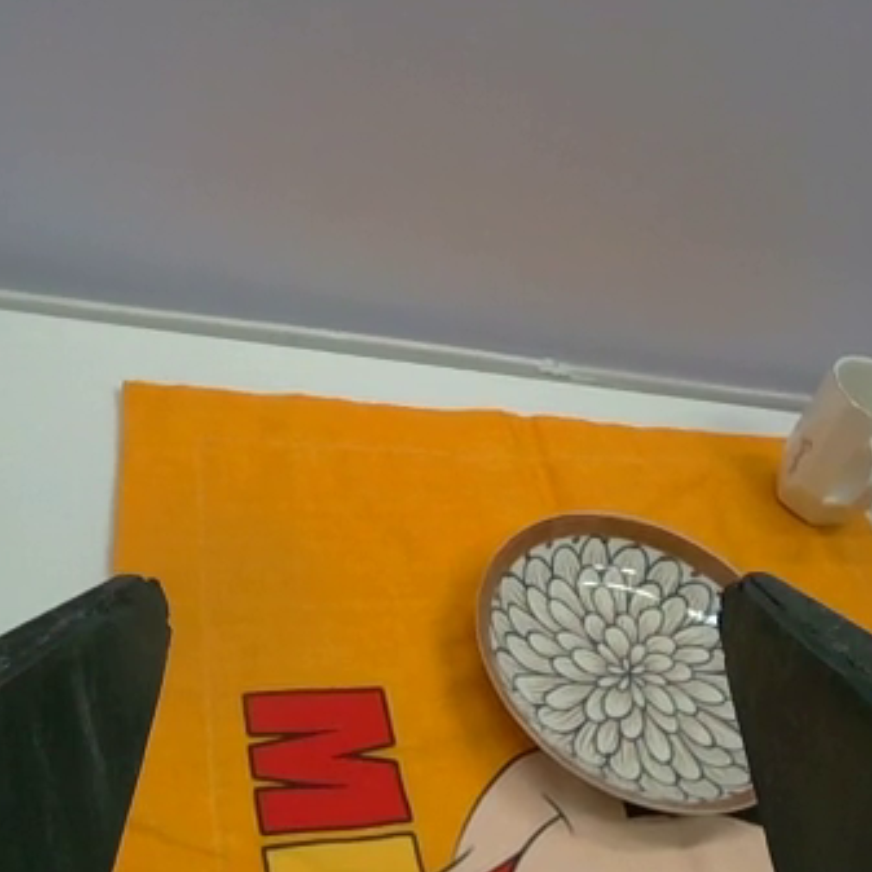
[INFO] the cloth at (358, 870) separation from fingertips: 14.1 in
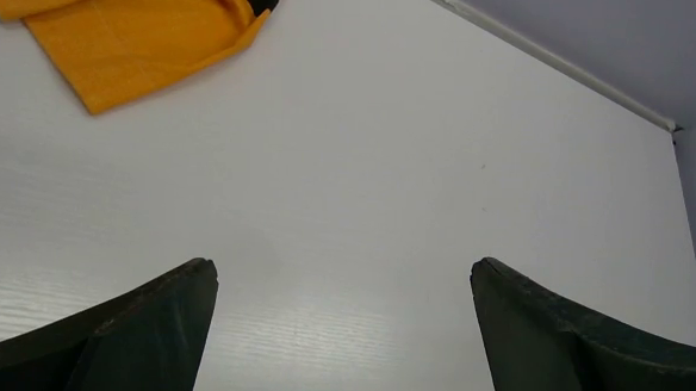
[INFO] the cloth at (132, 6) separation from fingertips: 11.9 in
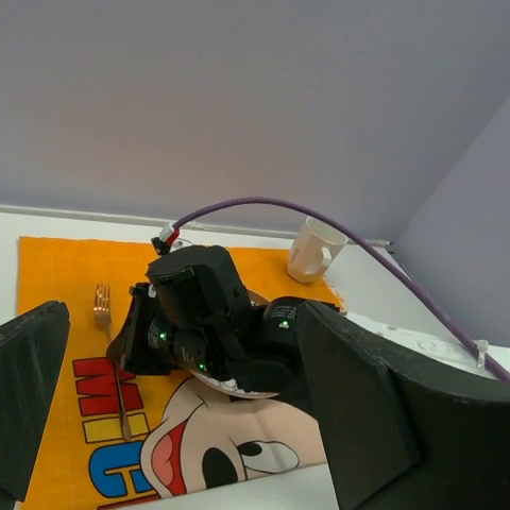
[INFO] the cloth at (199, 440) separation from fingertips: 15.3 in
